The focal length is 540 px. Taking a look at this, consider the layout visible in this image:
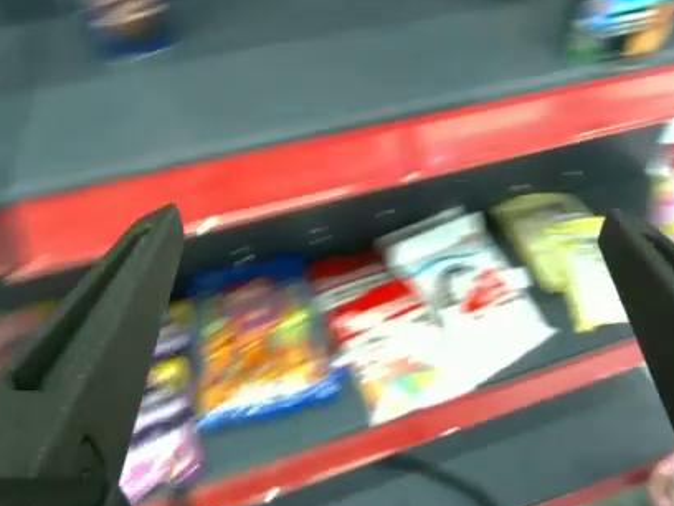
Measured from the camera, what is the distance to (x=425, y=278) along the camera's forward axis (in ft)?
2.383

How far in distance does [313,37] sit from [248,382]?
396 mm

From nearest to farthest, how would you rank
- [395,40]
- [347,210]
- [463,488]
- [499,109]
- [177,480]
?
[499,109], [395,40], [177,480], [347,210], [463,488]

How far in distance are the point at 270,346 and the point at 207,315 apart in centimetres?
10.1

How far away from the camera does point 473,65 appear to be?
401 mm

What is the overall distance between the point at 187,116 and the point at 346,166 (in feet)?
0.386

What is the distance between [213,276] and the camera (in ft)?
2.511

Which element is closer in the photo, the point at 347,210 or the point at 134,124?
the point at 134,124

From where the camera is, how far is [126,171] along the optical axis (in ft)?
1.086

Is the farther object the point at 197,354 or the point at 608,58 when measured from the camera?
the point at 197,354

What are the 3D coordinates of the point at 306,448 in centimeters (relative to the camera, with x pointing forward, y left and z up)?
(61.9, 3.3, -22.3)

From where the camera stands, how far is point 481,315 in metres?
0.701

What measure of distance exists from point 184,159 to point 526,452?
34.78 inches

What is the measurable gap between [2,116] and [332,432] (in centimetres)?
45.2

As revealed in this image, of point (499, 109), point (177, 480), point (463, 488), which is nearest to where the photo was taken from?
point (499, 109)

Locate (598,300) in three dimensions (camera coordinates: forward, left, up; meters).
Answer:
(0.718, -0.354, -0.064)

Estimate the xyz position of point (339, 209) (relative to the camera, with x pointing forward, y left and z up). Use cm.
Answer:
(78.9, -0.6, 6.3)

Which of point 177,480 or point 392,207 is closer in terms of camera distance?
point 177,480

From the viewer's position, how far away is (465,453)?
0.980 m

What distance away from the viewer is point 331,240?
0.816 meters

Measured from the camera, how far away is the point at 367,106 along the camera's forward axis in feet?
1.201

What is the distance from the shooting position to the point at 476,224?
78.3 centimetres

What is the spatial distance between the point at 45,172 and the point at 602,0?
0.378m
